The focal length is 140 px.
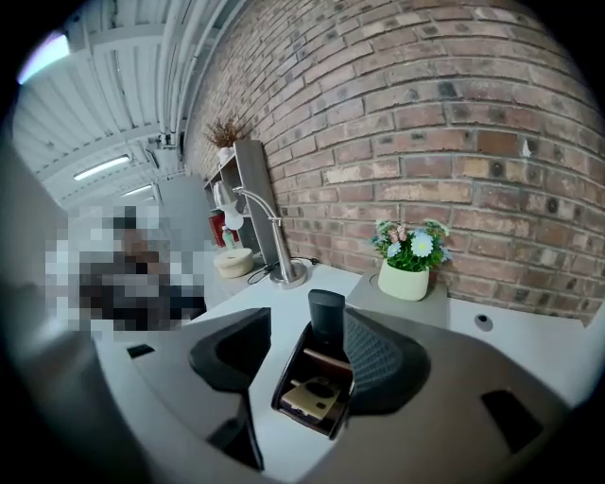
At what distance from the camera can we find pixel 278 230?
0.49 meters

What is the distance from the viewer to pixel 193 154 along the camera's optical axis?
1642mm

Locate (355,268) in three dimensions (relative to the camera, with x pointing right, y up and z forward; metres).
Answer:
(0.183, -0.105, 0.505)

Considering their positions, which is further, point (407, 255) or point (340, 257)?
point (340, 257)

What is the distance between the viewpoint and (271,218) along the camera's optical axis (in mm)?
472

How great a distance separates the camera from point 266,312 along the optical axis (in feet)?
0.29

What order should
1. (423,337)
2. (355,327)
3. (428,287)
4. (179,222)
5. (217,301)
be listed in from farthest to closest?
(179,222)
(217,301)
(428,287)
(423,337)
(355,327)

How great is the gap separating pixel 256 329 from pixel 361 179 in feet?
1.37

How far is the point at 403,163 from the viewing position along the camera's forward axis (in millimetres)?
284

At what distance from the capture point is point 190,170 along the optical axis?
2.11m

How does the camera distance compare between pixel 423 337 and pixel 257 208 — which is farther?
pixel 257 208

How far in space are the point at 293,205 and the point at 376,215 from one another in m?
0.35

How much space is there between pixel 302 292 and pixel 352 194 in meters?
0.36

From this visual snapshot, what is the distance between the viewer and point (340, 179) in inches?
16.36

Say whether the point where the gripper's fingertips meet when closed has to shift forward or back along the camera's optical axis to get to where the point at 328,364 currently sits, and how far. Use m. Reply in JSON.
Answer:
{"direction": "forward", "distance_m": 0.060}

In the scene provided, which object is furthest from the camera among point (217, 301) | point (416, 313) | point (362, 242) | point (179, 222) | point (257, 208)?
point (179, 222)

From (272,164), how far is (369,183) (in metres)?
0.44

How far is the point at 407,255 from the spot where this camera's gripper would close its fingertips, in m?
0.28

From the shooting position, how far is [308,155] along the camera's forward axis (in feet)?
1.50

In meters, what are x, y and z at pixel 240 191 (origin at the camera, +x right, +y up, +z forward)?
(-0.176, 0.132, 0.356)

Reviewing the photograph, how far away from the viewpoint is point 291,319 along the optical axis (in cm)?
37.4

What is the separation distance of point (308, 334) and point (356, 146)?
45.2 cm

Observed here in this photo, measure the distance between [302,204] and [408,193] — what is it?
0.38m

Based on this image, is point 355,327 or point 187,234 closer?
point 355,327

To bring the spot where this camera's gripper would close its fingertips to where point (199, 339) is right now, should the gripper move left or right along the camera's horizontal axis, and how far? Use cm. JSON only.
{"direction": "left", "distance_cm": 3.9}

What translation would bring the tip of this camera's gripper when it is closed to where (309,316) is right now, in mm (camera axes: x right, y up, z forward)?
(17, -159, 267)

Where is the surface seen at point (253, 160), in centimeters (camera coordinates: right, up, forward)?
(-23.2, 35.7, 57.0)
